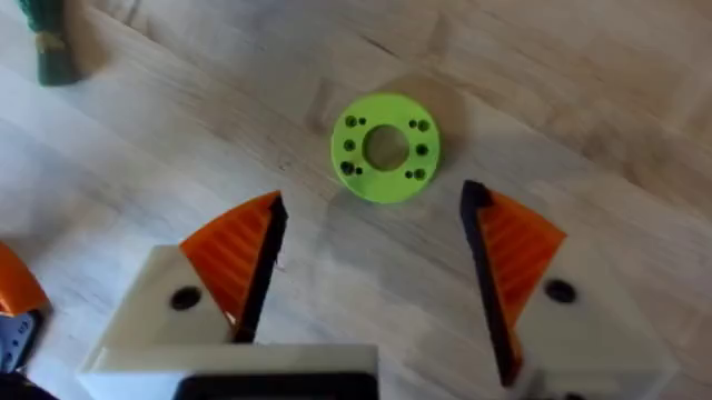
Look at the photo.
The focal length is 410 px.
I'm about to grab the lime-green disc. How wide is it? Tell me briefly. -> That'd be about 8.5 cm.
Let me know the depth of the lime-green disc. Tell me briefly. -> 33.4 cm, roughly.
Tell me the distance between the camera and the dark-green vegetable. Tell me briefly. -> Its depth is about 35.6 cm.
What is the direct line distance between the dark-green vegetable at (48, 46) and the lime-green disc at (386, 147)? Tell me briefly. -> roughly 30.9 cm
